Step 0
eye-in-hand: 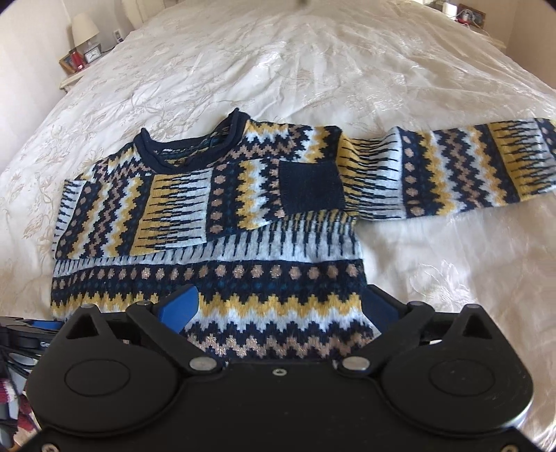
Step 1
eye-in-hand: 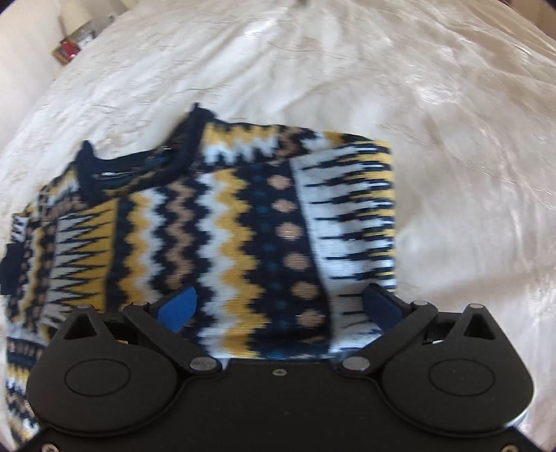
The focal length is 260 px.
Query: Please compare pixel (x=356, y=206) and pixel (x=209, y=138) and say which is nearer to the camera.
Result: Pixel (x=356, y=206).
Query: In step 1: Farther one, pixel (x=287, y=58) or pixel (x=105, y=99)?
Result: Pixel (x=105, y=99).
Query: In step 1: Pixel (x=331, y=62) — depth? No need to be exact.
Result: 236 mm.
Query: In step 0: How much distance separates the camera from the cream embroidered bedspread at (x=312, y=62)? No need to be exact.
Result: 457 mm.
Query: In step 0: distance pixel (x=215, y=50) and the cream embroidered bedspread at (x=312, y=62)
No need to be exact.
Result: 297 mm.
